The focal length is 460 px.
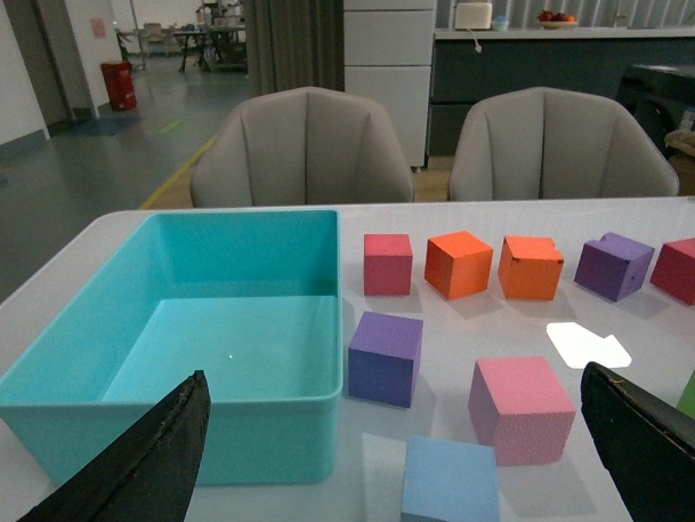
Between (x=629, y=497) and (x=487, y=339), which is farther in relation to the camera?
(x=487, y=339)

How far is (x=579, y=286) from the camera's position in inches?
23.67

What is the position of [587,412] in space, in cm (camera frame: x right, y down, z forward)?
(5.2, 3.3, 9.8)

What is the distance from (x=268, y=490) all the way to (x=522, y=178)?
90.7 centimetres

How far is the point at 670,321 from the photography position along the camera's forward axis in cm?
53.3

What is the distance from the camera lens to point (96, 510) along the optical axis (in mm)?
62

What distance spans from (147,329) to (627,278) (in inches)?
22.58

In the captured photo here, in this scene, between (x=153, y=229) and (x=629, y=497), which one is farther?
(x=153, y=229)

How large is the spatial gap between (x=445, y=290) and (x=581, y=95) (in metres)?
0.70

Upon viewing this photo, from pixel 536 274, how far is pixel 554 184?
1.886ft

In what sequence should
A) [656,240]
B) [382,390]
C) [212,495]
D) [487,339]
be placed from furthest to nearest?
[656,240], [487,339], [382,390], [212,495]

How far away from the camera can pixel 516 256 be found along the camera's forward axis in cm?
54.6

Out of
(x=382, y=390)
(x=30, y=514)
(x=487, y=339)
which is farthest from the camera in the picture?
(x=487, y=339)

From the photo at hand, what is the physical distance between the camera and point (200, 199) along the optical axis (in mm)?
938

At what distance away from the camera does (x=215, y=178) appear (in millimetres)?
941

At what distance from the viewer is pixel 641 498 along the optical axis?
0.08m

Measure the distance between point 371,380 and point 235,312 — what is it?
220 mm

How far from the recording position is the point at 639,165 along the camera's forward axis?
0.94 metres

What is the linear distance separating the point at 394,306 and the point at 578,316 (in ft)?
0.72

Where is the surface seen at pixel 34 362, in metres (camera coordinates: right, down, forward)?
(-0.240, 0.078, 0.341)

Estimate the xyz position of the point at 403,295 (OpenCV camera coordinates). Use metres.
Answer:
(0.071, 0.044, 0.582)

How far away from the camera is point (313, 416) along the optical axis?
0.987 ft

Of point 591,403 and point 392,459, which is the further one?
point 392,459
